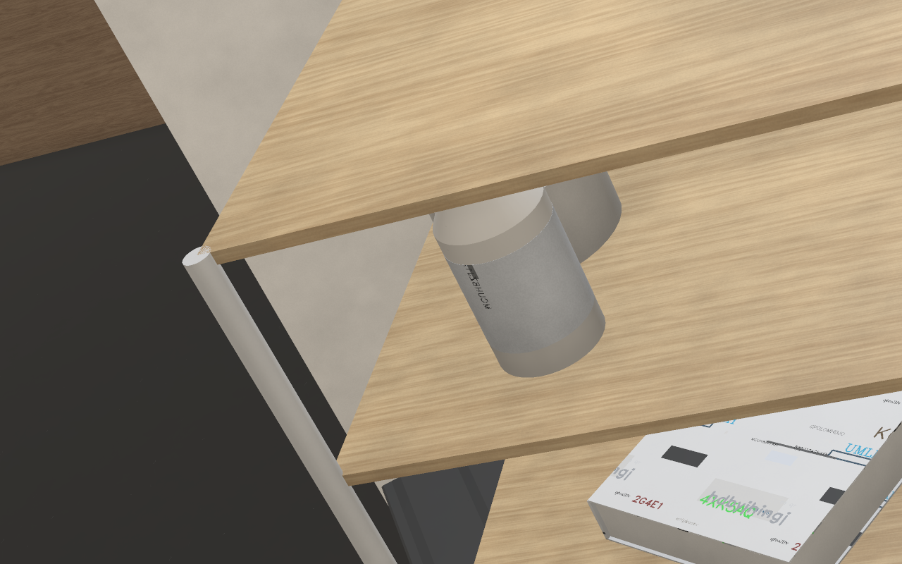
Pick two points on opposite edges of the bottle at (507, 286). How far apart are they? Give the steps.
Actual span ≈ 5.4 cm
Edges: (469, 304), (575, 255)
Apparent span = √((575 - 469)² + (304 - 255)²) = 117 px
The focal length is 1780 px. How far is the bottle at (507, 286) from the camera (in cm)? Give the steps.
Depth = focal length · actual span / apparent span = 1780 · 5.4 / 117 = 82.2 cm
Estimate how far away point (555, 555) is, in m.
0.932
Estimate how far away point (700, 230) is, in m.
0.872
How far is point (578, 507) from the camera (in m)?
0.955
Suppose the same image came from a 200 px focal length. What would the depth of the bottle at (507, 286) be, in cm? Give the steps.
Depth = focal length · actual span / apparent span = 200 · 5.4 / 117 = 9.2 cm
